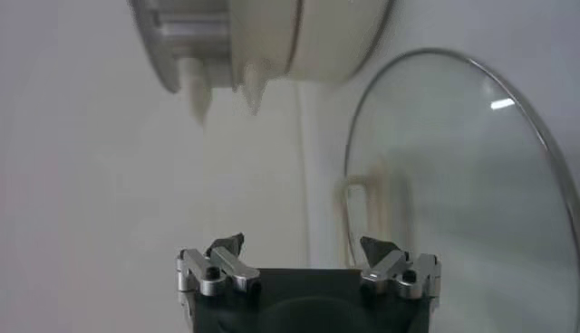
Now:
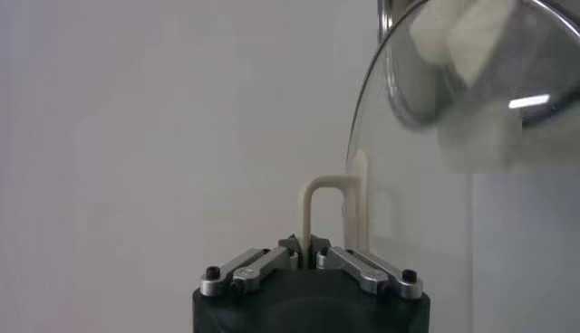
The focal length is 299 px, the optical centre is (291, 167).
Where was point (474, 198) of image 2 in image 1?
[303, 166]
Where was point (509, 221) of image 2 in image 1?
[316, 178]
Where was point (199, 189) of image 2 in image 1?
[45, 178]
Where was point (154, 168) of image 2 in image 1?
out of view
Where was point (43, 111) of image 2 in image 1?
out of view
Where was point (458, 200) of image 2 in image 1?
[291, 169]
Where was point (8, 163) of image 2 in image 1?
out of view
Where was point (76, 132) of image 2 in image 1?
out of view
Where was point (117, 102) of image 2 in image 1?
out of view
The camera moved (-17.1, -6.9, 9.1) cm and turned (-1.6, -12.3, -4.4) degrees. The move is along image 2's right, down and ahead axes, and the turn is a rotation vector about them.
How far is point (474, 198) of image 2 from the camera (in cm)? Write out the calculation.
In image 1: (303, 166)
Lens distortion: small
Corrected for the turn = (303, 166) rotated by (1.6, 12.3, 4.4) degrees = (369, 161)
Disparity in x = 369 - 474 = -105 px
Pixels from centre = 369 - 291 = 78 px
Depth = (focal length * move right - pixels from centre * move ahead) / disparity = (299 * (-17.1) - 78 * 9.1) / (-105) = (-5112.9 - 709.8) / (-105) = -5822.7 / (-105) = 55.5 cm
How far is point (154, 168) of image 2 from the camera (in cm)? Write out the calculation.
In image 1: out of view, so can't triangulate
Estimated depth ≈ 58.4 cm
